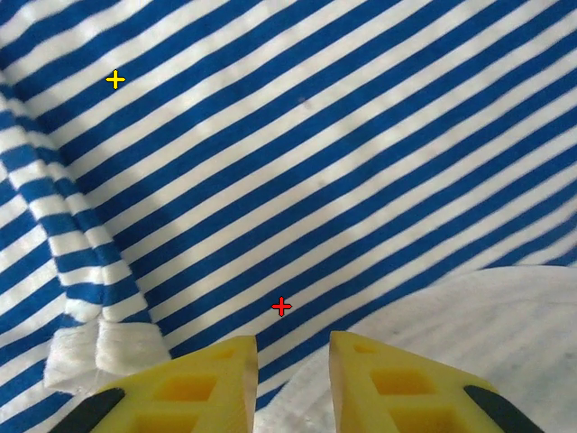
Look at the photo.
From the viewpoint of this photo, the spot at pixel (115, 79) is 10 cm away.
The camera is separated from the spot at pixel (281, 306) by 11 cm.
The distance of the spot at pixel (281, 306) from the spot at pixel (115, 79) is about 8 cm.
